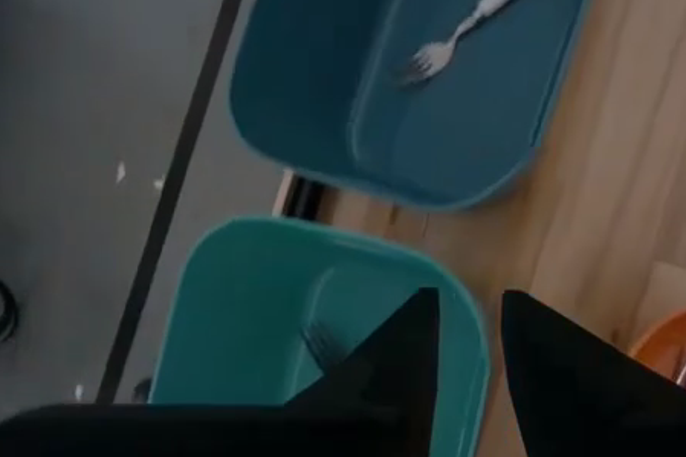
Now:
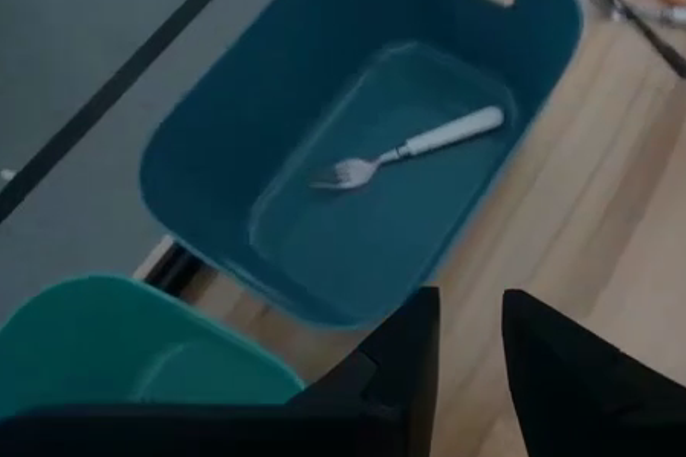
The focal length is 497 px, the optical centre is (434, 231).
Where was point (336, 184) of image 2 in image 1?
[420, 74]
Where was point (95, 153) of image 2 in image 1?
[214, 142]
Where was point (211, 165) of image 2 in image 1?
[297, 92]
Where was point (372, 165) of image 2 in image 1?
[449, 43]
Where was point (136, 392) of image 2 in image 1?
[307, 316]
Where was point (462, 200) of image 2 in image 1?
[554, 46]
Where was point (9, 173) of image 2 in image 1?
[160, 182]
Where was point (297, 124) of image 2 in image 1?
[363, 27]
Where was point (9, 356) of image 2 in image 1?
[197, 304]
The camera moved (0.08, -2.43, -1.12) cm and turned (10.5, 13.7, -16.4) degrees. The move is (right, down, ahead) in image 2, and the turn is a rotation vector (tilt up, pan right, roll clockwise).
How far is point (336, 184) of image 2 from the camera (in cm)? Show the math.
In image 1: (420, 74)
Lens distortion: small
With the camera's turn undone = (420, 74) rotated by (-10.5, -13.7, 16.4) degrees = (335, 152)
Shift in y = 152 - 184 = -32 px
Pixels from centre = 152 - 231 = -79 px
Depth = (focal length · move down - pixels from centre · move ahead) / shift = (497 · (-2.43) - (-79) · (-1.12)) / (-32) = (-1207.71 - 88.48) / (-32) = -1296.19 / (-32) = 40.5 cm
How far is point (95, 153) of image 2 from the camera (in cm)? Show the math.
In image 1: (214, 142)
Lens distortion: small
With the camera's turn undone = (214, 142) rotated by (-10.5, -13.7, 16.4) degrees = (90, 144)
Shift in y = 144 - 153 = -9 px, too small to triangulate
Estimated depth ≈ 137.5 cm
